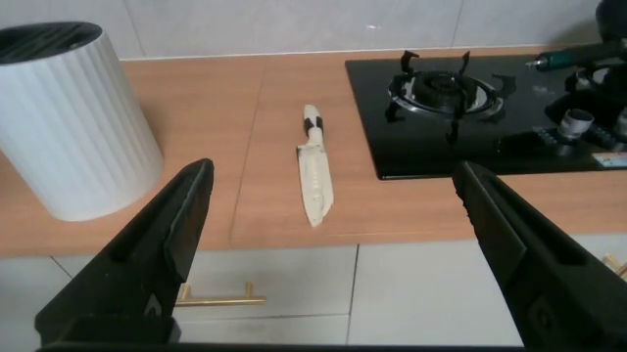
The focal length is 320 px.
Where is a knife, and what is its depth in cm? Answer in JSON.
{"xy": [313, 176], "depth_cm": 43.6}
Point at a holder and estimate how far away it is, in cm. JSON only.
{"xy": [72, 116], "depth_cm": 33.2}
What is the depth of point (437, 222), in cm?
39.5
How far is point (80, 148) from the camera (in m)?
0.352
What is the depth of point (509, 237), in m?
0.089
